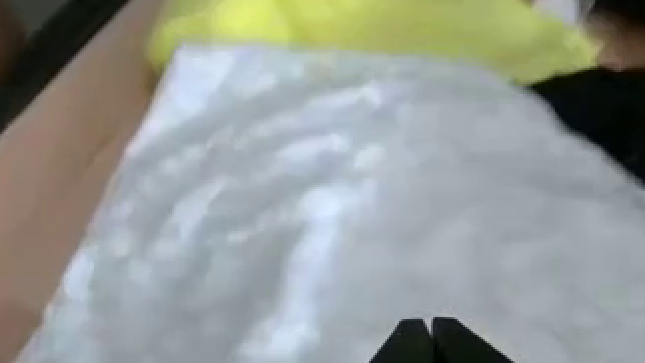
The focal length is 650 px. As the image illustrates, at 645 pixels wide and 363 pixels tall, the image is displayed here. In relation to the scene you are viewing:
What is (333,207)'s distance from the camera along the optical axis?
0.282 meters

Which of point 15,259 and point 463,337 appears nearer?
point 463,337

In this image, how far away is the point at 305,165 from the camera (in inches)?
11.87

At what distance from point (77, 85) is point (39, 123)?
0.036 m

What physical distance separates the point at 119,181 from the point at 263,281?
0.350 ft

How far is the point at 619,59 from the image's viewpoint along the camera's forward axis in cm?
50.3

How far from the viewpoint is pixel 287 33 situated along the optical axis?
40.3cm

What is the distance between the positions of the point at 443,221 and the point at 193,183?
0.381ft

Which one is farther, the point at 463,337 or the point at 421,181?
the point at 421,181

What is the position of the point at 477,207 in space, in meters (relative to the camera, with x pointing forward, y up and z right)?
(0.300, -0.012, 0.073)

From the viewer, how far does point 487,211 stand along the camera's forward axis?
299 mm

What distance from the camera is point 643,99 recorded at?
0.362m

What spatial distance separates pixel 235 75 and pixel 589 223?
0.197 metres

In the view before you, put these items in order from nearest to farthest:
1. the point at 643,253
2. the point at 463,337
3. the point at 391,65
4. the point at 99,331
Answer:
the point at 463,337 < the point at 99,331 < the point at 643,253 < the point at 391,65

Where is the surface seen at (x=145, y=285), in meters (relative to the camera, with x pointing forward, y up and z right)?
(0.272, -0.043, -0.073)

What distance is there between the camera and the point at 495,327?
25.5 centimetres

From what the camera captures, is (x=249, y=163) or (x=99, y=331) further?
(x=249, y=163)

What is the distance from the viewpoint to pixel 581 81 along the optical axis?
1.231ft

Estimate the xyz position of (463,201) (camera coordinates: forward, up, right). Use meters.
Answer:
(0.301, -0.010, 0.067)

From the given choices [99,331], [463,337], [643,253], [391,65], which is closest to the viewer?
[463,337]

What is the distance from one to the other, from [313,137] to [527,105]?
0.413ft

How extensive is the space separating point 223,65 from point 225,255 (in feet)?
0.412

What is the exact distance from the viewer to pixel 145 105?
39.5cm
